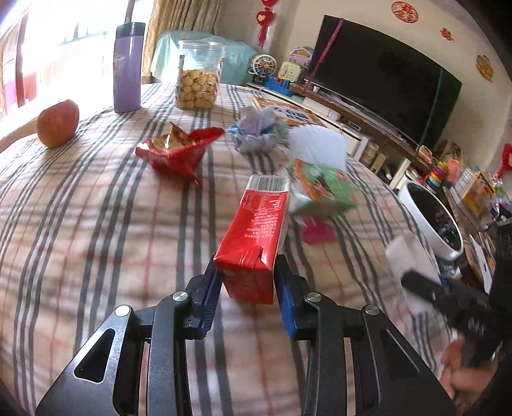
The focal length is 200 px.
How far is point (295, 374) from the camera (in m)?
0.096
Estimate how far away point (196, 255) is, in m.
0.148
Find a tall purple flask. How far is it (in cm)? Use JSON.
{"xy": [128, 67], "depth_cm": 24.8}
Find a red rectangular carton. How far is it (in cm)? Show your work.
Location: (254, 243)
Endpoints: (225, 233), (279, 241)
Size in pixels = √((279 − 225)² + (241 − 233)²) = 55 px
Real size ≈ 3.0 cm
Depth = focal length × real size ÷ size in pixels = 200 × 3.0 ÷ 55 = 10.9 cm
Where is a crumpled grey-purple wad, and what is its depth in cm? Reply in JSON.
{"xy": [259, 133], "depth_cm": 24.6}
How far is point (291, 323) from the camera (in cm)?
6.9
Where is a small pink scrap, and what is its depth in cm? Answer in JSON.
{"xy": [317, 232], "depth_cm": 18.5}
